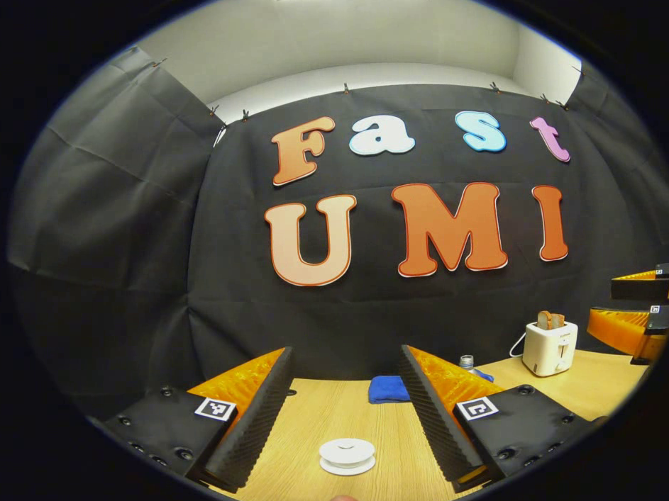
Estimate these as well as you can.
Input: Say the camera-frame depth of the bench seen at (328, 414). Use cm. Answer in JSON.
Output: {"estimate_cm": 42.9}
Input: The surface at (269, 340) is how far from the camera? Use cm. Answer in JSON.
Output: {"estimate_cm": 69.6}
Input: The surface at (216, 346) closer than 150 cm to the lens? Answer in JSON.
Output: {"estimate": true}
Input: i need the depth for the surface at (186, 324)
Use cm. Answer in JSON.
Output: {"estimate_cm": 64.3}
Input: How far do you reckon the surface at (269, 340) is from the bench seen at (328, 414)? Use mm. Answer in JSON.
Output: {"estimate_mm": 357}
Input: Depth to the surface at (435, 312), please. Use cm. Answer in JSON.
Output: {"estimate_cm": 61.0}
